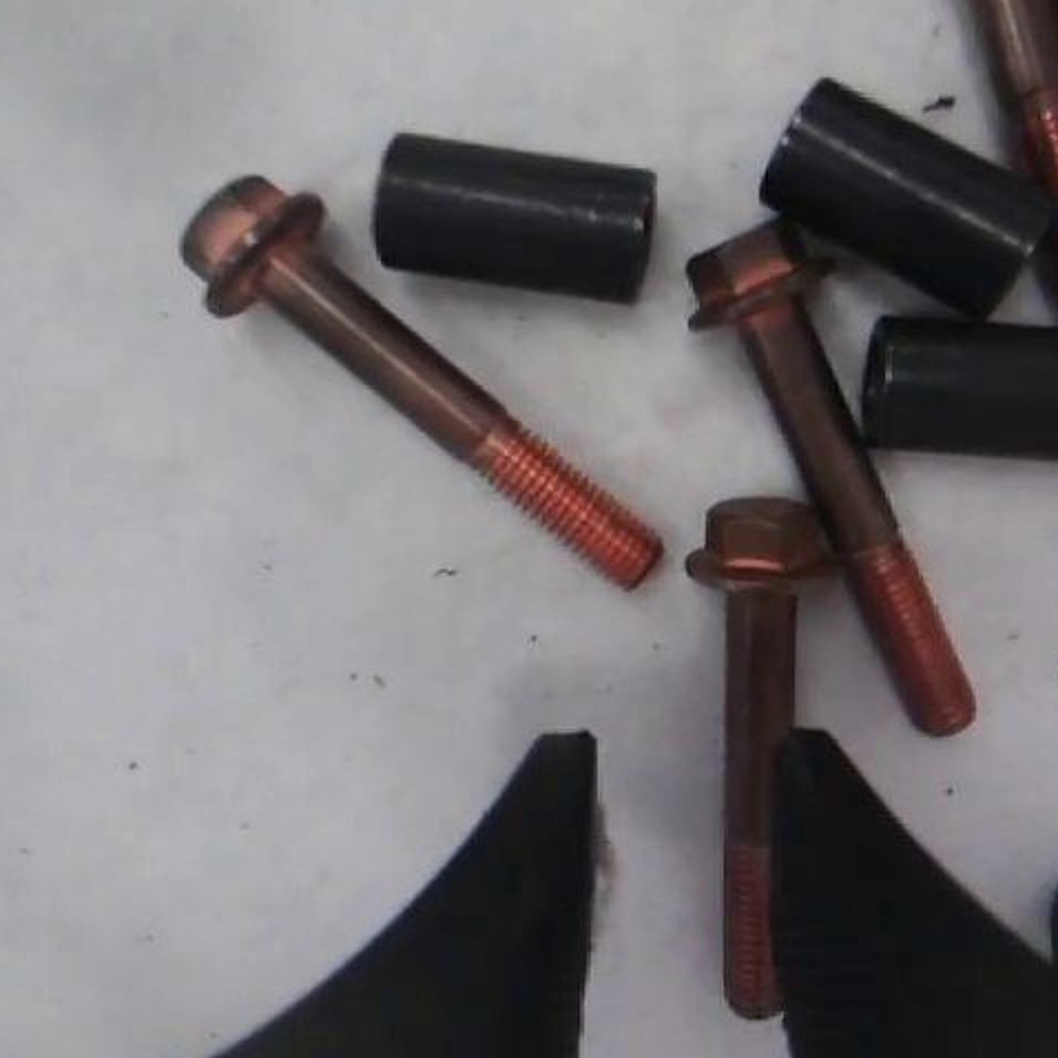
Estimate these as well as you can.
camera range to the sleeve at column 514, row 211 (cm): 13.6
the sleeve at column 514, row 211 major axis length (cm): 3.5
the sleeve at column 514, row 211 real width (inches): 0.7
